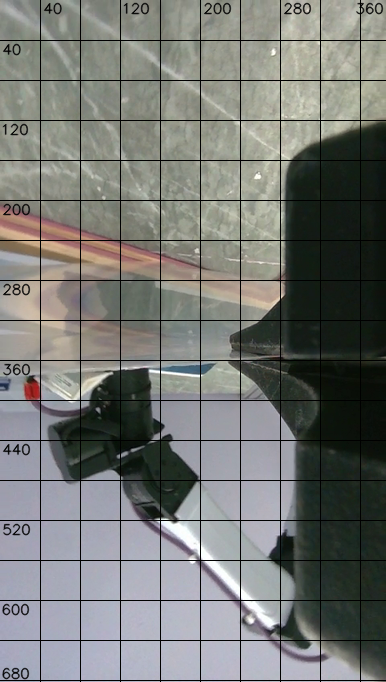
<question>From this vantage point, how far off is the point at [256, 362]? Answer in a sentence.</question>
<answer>From the viewpoint of this photo, the point at [256, 362] is 4.2 inches away.</answer>
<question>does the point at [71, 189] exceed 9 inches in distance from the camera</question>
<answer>yes</answer>
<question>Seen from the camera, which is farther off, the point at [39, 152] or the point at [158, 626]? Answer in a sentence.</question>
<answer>Of the point at [39, 152] and the point at [158, 626], the more remote from the camera is the point at [158, 626].</answer>
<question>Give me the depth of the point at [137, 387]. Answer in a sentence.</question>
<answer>From the viewpoint of this photo, the point at [137, 387] is 15.9 inches away.</answer>
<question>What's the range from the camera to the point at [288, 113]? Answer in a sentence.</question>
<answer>From the look of it, the point at [288, 113] is 10.7 inches from the camera.</answer>
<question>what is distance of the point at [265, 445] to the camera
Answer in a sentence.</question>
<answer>Relative to the camera, the point at [265, 445] sits at a depth of 34.7 inches.</answer>
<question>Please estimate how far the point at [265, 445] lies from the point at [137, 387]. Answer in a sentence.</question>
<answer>The point at [265, 445] and the point at [137, 387] sit about 23.0 inches from each other.</answer>
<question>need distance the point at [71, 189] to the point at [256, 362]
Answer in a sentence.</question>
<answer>The actual distance between the point at [71, 189] and the point at [256, 362] is close to 11.4 inches.</answer>
